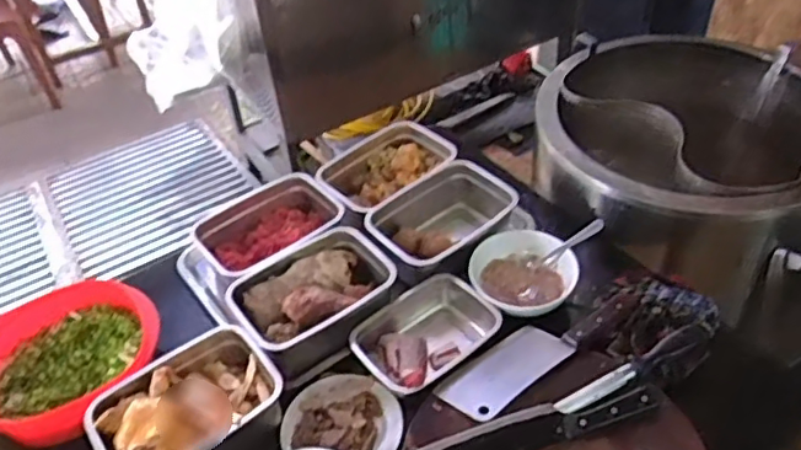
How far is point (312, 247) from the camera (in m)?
0.947
